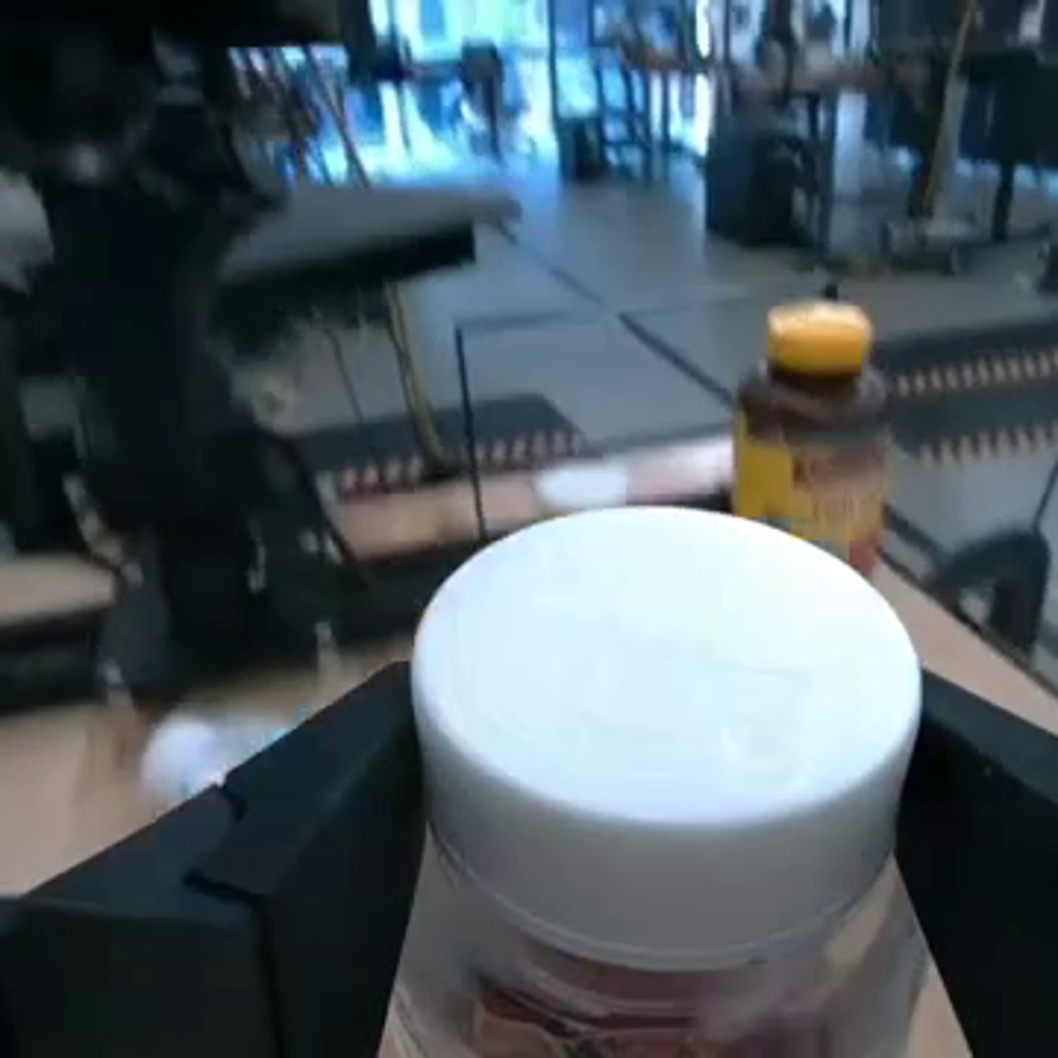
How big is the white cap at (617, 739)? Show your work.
True size: about 4.4 cm
Opposite edges: (421, 739), (912, 739)
Size in pixels = 912 - 421 = 491 px
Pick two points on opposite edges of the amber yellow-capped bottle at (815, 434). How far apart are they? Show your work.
True size: about 6.8 cm
Opposite edges: (735, 431), (888, 437)
Size in pixels = sqrt((888 - 735)^2 + (437 - 431)^2) = 153 px
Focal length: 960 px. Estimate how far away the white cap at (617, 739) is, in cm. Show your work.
Distance = focal length * true size / size in pixels = 960 * 4.4 / 491 = 8.6 cm
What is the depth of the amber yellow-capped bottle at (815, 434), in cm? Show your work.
Distance = focal length * true size / size in pixels = 960 * 6.8 / 153 = 42.7 cm
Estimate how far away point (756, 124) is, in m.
4.311
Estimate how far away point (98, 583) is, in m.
0.611
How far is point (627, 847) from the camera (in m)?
0.078
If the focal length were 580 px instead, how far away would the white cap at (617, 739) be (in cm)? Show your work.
Distance = focal length * true size / size in pixels = 580 * 4.4 / 491 = 5.2 cm
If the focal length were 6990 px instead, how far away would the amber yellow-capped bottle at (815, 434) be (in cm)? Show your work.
Distance = focal length * true size / size in pixels = 6990 * 6.8 / 153 = 310.7 cm
